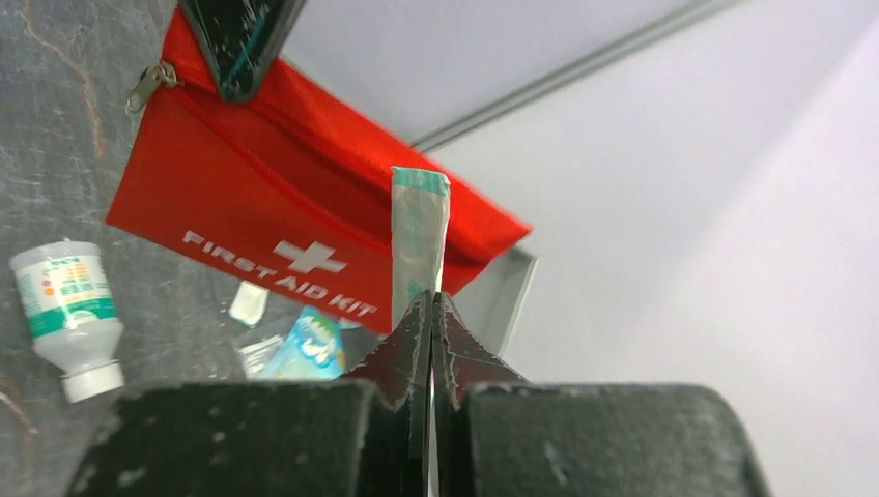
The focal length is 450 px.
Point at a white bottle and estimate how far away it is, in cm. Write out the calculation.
Pixel: (78, 326)
Endpoints: (49, 244), (96, 394)
Apparent span = √((96 - 49)² + (394 - 244)²) = 157 px
Actual span ≈ 9.9 cm
Distance = focal length · actual span / apparent span = 450 · 9.9 / 157 = 28.4 cm
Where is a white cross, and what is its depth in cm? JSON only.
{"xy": [312, 258], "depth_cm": 23.8}
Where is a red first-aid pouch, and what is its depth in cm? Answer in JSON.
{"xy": [254, 188], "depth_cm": 20.8}
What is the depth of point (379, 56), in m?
0.754
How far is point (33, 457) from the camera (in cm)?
27.2
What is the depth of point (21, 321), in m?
0.288
